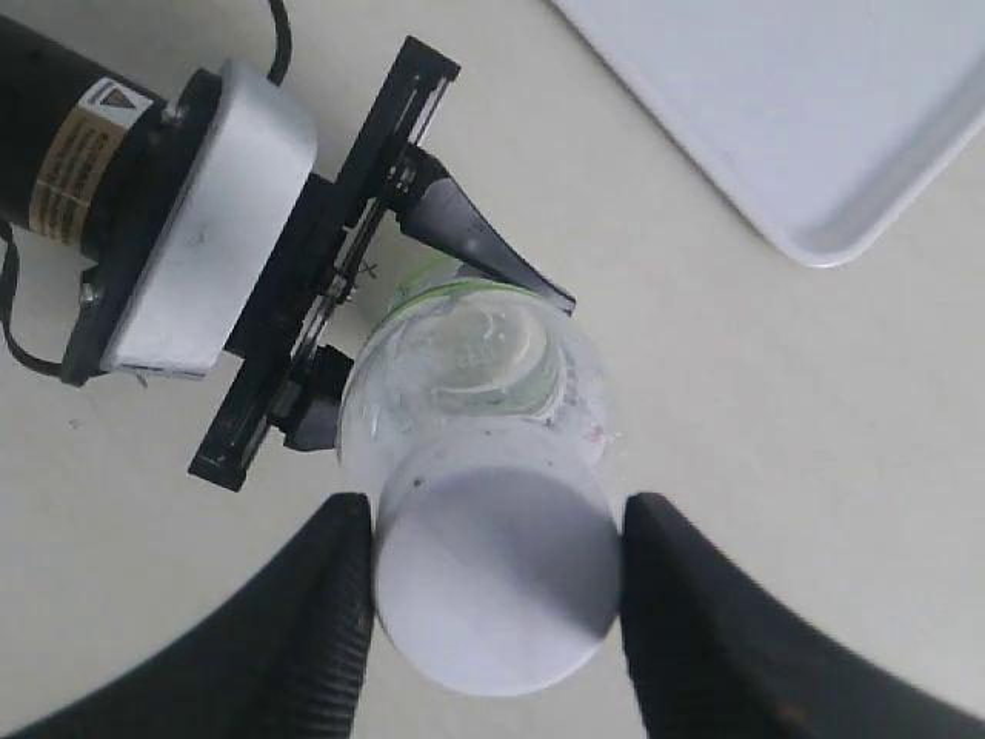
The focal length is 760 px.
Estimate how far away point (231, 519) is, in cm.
33.3
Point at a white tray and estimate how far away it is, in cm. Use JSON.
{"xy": [822, 111], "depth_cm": 36.3}
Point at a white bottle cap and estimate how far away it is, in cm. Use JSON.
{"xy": [497, 535], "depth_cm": 10.4}
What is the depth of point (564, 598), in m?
0.085
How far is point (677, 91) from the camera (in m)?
0.354
